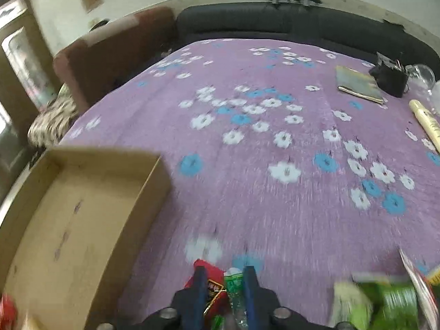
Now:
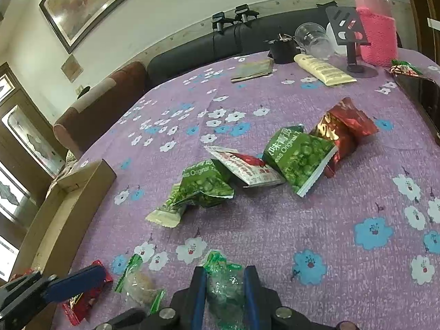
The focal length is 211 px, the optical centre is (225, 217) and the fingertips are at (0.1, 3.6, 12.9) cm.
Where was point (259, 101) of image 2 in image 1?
[401, 160]
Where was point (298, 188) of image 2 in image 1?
out of view
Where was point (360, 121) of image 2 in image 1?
out of view
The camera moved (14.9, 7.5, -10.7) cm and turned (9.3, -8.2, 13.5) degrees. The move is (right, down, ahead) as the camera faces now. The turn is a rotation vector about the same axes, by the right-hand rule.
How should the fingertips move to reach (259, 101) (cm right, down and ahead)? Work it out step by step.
Match in image 1: (401, 160)
Lens distortion: too large to triangulate
Depth by eye ≈ 25.9 cm
Right of the camera ≈ 4.7 cm
Down from the camera ≈ -16.2 cm
Offset = (right, down, depth) − fingertips = (4.7, -16.2, 25.9) − (0.1, 3.6, 12.9) = (4.6, -19.8, 13.0) cm
Between the fingers? no
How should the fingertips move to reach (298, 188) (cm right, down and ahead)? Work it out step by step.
Match in image 1: out of view, so can't triangulate
Depth by eye ≈ 13.7 cm
Right of the camera ≈ 5.0 cm
Down from the camera ≈ -2.0 cm
Offset = (right, down, depth) − fingertips = (5.0, -2.0, 13.7) − (0.1, 3.6, 12.9) = (4.9, -5.6, 0.8) cm
Between the fingers? no
